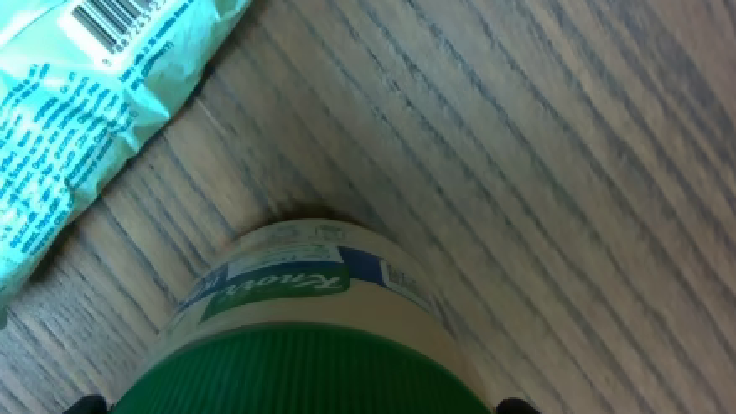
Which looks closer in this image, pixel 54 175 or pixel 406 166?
pixel 54 175

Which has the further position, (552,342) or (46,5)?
(552,342)

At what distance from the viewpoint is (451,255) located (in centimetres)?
15.4

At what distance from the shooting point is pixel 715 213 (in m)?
0.163

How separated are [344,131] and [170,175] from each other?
46 mm

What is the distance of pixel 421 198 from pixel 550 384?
2.86 inches

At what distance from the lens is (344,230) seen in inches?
5.21

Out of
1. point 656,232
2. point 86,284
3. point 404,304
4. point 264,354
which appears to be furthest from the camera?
point 656,232

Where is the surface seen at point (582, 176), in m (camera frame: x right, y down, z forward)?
(0.058, -0.008, 0.154)

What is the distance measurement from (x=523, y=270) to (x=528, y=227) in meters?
0.013

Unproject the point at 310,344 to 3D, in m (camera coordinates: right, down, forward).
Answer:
(-0.008, 0.018, 0.070)

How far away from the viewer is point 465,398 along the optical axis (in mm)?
74

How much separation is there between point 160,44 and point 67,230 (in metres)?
0.058

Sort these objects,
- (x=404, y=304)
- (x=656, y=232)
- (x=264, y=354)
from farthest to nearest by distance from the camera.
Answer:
1. (x=656, y=232)
2. (x=404, y=304)
3. (x=264, y=354)

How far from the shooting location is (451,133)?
145mm

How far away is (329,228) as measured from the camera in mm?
131

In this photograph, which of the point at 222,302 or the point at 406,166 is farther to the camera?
the point at 406,166

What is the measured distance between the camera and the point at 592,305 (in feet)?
0.539

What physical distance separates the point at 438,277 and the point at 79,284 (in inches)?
3.86

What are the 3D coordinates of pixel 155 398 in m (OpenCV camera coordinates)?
(-0.026, 0.024, 0.064)

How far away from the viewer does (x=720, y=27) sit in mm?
151

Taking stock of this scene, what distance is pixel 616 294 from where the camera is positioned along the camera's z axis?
0.165 metres

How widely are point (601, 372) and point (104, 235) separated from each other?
0.150 metres
